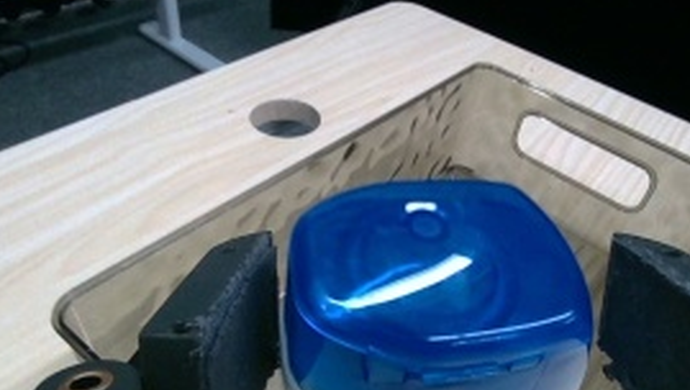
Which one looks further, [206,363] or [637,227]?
[637,227]

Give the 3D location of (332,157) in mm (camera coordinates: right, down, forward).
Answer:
(-5, -17, 256)

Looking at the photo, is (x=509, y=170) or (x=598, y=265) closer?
(x=598, y=265)

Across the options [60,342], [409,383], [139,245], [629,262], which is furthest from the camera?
[139,245]

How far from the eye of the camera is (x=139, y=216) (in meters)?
0.317

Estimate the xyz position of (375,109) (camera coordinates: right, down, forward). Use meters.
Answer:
(0.024, -0.064, 0.424)

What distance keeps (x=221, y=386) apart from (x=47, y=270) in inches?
9.83

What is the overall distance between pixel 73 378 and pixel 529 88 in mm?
298

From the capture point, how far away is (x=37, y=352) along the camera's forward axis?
0.816ft

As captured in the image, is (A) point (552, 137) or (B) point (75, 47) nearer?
(A) point (552, 137)

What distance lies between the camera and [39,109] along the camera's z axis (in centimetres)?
149.0

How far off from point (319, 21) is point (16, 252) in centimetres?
142.7

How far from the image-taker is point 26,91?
1544 millimetres

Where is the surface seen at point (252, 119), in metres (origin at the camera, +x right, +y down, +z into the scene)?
(-0.064, -0.053, 0.406)

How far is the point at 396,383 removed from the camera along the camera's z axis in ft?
0.219

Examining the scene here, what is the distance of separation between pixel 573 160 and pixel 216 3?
1885mm

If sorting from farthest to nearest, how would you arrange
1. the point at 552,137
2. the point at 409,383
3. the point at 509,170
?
the point at 552,137
the point at 509,170
the point at 409,383

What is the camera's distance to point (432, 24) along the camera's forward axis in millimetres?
549

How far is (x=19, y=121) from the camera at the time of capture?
4.728ft

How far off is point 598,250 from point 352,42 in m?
0.288

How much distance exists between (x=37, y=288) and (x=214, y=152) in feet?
0.436

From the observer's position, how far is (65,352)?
249 mm

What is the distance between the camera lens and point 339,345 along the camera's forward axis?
6.8cm
